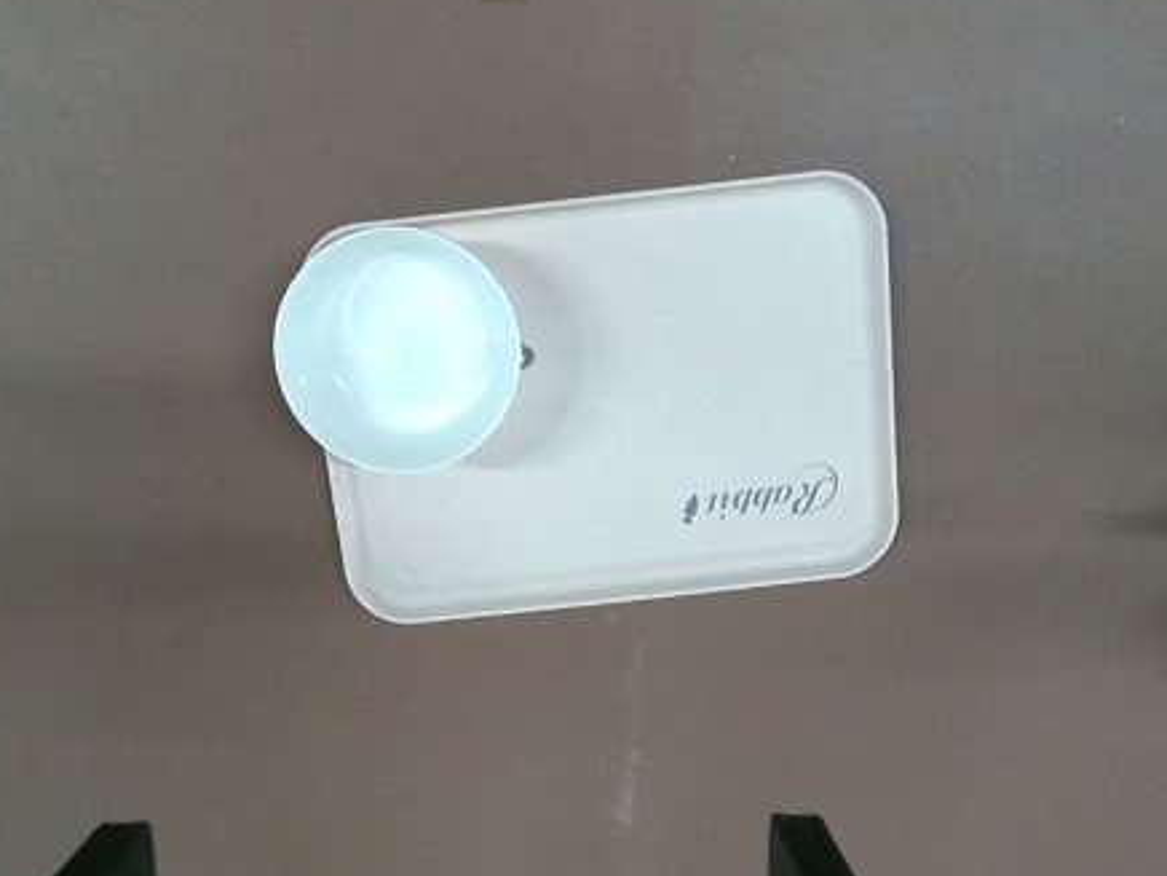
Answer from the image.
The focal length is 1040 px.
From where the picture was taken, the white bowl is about 0.53 m away.
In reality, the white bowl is 0.12 m wide.
